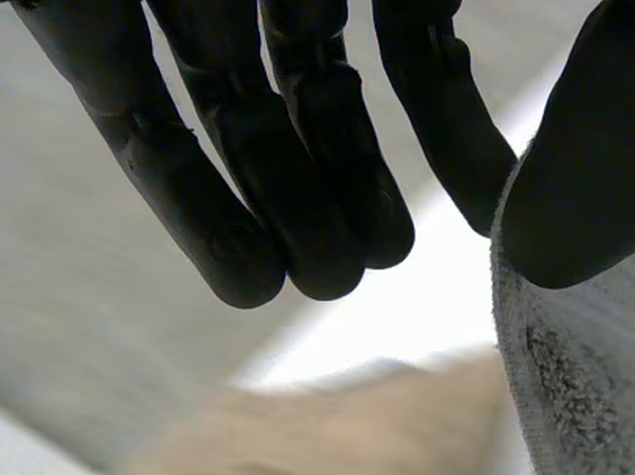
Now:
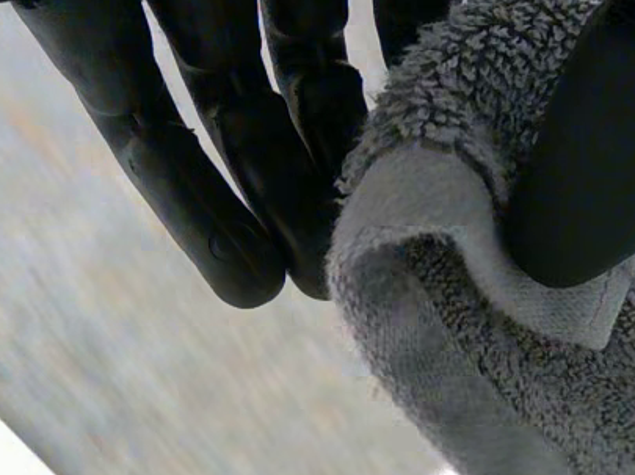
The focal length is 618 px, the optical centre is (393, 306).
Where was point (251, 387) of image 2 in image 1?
[94, 217]
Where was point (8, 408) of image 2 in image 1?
out of view
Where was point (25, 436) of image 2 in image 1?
out of view
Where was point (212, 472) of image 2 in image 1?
[68, 316]
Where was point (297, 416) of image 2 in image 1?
[154, 246]
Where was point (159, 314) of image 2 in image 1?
out of view
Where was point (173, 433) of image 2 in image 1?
[12, 276]
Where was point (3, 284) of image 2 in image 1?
out of view
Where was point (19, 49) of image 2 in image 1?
out of view
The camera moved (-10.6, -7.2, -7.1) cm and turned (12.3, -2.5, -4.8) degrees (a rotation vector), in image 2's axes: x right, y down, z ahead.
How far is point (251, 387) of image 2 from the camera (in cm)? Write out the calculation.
In image 1: (94, 217)
Lens distortion: small
Corrected for the turn = (94, 217) rotated by (-12.3, 2.5, 4.8) degrees = (133, 328)
Disparity in x = 133 − 251 = -118 px
Pixels from centre = 133 − 393 = -260 px
Depth = (focal length × move right − pixels from centre × move ahead) / disparity = (618 × (-10.6) − (-260) × (-7.1)) / (-118) = (-6550.8 − 1846) / (-118) = -8396.8 / (-118) = 71.2 cm
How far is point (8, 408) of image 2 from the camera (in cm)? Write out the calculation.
In image 1: out of view, so can't triangulate
Depth ≈ 64.9 cm
